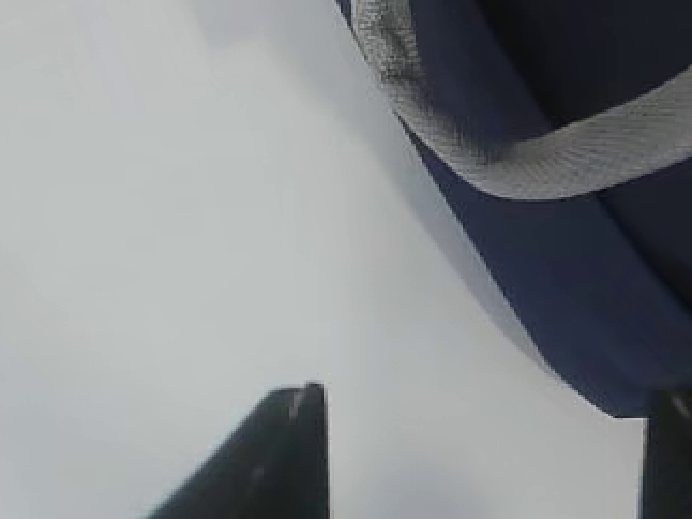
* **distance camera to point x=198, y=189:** 39.1 centimetres
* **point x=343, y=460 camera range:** 38.5 centimetres
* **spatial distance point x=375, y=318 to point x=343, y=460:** 5.1 centimetres
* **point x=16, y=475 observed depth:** 38.0 centimetres
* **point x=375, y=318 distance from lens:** 39.0 centimetres
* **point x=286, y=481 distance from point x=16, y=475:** 30.4 centimetres
